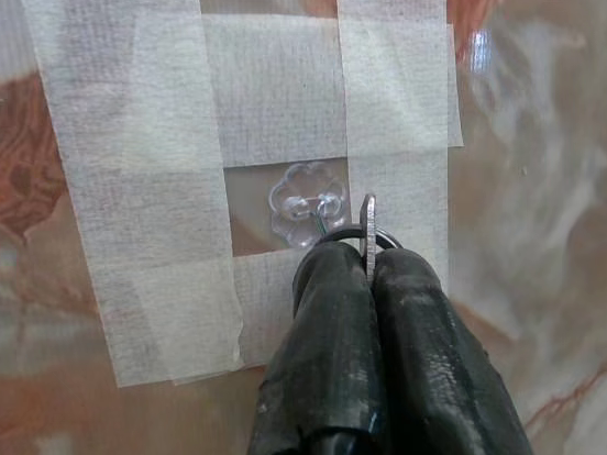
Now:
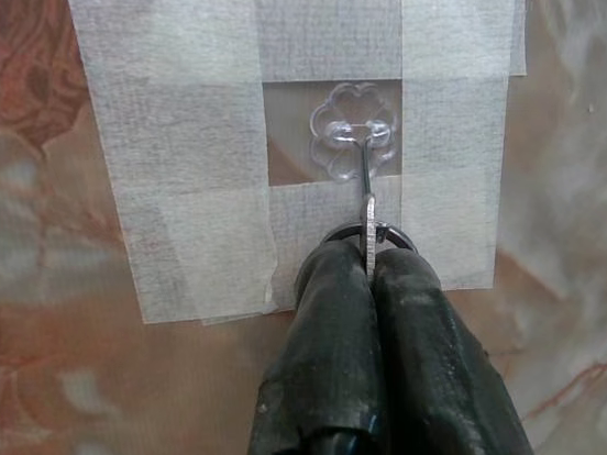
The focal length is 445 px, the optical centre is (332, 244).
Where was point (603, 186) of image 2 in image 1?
[543, 237]
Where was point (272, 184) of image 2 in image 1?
[236, 254]
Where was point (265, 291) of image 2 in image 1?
[233, 350]
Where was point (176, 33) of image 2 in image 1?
[145, 130]
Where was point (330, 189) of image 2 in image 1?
[290, 256]
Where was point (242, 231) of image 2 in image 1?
[209, 297]
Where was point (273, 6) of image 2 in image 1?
[231, 103]
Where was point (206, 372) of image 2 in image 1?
[178, 429]
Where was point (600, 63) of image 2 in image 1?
[530, 131]
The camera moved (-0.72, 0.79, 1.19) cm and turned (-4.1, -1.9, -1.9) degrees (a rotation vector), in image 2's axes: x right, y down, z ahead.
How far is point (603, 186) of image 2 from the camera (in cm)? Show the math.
Match in image 1: (543, 237)
Lens distortion: small
Corrected for the turn = (543, 237) rotated by (4.1, 1.9, 1.9) degrees = (563, 212)
Parallax in x = 563 − 603 = -40 px
Pixels from centre = 563 − 332 = 231 px
Depth = (focal length × move right − pixels from centre × move ahead) ÷ parallax = (445 × (-0.72) − 231 × 1.19) ÷ (-40) = (-320.4 − 274.89) ÷ (-40) = -595.29 ÷ (-40) = 14.9 cm
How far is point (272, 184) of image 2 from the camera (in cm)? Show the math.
Match in image 1: (236, 254)
Lens distortion: small
Corrected for the turn = (236, 254) rotated by (4.1, 1.9, 1.9) degrees = (251, 219)
Parallax in y = 219 − 184 = 35 px
Pixels from centre = 219 − 244 = -25 px
Depth = (focal length × move down − pixels from centre × move ahead) ÷ parallax = (445 × 0.79 − (-25) × 1.19) ÷ 35 = (351.55 − (-29.75)) ÷ 35 = 381.3 ÷ 35 = 10.9 cm
